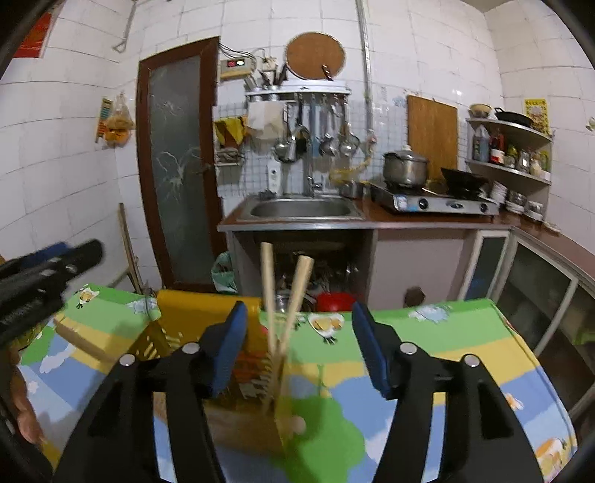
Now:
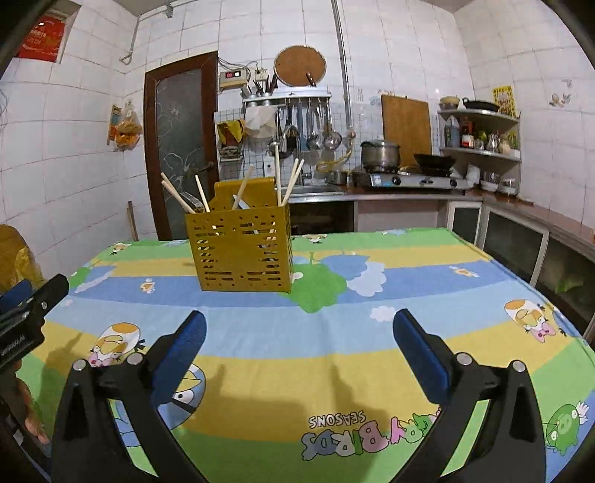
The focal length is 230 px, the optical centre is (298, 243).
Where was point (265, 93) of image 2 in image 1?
[272, 86]
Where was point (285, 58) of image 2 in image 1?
[297, 46]
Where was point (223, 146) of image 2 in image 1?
[222, 147]
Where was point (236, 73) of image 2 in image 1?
[240, 61]
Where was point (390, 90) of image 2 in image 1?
[416, 91]
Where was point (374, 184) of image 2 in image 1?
[398, 207]
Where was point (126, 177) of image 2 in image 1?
[118, 176]
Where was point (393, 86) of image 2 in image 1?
[420, 86]
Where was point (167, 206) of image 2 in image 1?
[160, 210]
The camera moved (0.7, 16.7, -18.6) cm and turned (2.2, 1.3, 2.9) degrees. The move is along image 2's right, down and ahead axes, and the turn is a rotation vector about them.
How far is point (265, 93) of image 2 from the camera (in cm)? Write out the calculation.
In image 1: (272, 86)
Lens distortion: too large to triangulate
Estimated depth ≈ 129.1 cm
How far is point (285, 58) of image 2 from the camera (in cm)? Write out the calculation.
In image 1: (297, 46)
Lens distortion: too large to triangulate
Estimated depth ≈ 123.3 cm
